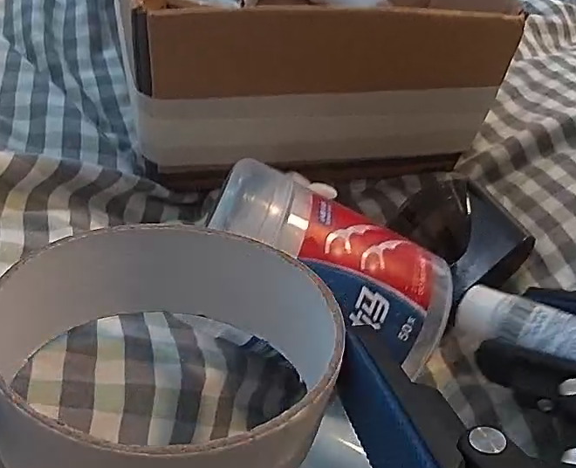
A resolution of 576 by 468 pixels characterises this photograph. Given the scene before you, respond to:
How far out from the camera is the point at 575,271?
0.227 metres

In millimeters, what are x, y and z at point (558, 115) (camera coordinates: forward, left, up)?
(288, -166, 65)

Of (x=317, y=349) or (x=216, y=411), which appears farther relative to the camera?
(x=216, y=411)

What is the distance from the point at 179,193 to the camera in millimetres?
261

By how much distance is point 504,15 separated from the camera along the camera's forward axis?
22.0cm

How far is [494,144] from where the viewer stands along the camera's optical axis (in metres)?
0.305

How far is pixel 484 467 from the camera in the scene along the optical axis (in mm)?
75

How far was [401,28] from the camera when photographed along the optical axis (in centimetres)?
21.0

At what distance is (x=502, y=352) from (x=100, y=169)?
7.12 inches

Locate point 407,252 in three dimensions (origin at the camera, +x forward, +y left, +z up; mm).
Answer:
(183, -41, -7)

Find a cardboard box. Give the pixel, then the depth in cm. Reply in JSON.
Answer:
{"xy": [318, 64], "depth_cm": 21.6}

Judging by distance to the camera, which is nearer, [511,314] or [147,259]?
[147,259]

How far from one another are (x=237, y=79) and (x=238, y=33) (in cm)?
2.3

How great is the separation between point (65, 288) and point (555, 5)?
1.473ft

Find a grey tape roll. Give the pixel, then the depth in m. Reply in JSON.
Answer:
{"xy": [160, 452], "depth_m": 0.080}

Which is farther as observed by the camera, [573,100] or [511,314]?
[573,100]

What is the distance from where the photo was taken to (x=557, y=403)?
0.150 m

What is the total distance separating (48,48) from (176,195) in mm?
141

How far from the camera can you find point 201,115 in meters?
0.225
